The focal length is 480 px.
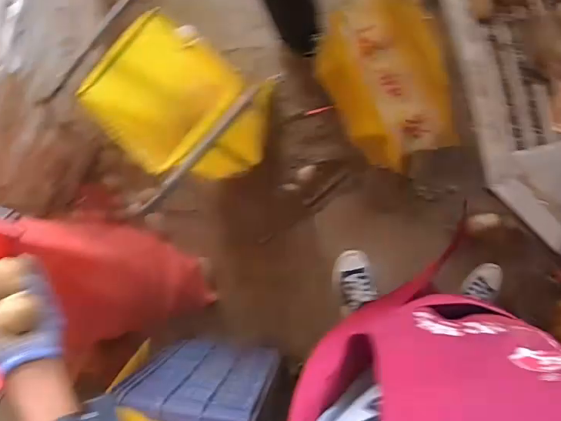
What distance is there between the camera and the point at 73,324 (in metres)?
0.92

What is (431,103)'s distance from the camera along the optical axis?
917 mm

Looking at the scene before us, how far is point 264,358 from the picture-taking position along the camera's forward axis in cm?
119.7

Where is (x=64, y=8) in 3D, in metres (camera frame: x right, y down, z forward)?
(-0.579, -0.557, 1.112)

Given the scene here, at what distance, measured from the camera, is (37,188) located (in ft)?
3.88

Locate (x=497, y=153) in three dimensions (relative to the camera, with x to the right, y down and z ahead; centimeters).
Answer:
(24.0, -5.7, 47.9)

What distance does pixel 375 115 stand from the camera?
1.03 metres

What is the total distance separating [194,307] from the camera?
1.31 meters

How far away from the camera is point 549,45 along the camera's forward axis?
46.8 cm

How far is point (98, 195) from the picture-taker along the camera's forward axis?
138.1cm

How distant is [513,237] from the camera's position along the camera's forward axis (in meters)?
1.14
